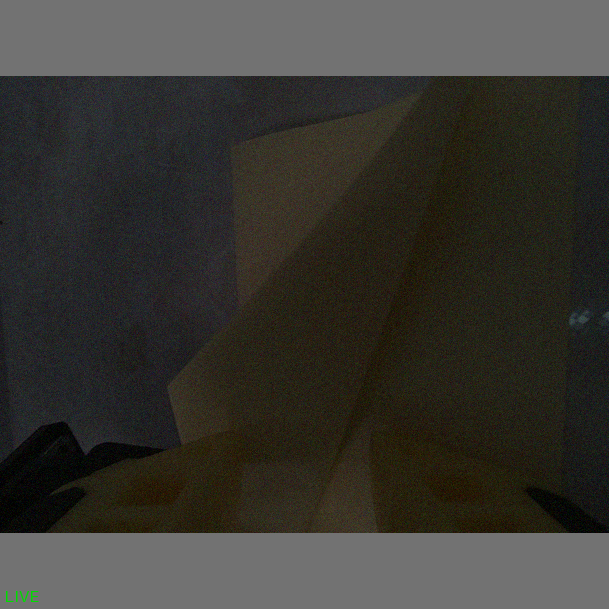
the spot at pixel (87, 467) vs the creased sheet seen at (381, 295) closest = the creased sheet seen at (381, 295)
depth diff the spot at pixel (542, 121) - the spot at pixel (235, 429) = -3.4 centimetres
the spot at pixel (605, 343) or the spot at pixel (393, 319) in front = the spot at pixel (605, 343)
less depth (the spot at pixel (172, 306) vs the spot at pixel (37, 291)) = the spot at pixel (172, 306)
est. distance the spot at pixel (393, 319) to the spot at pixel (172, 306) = 11.8 centimetres
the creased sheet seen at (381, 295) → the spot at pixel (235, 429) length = 5.4 centimetres
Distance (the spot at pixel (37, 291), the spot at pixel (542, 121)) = 44.2 centimetres
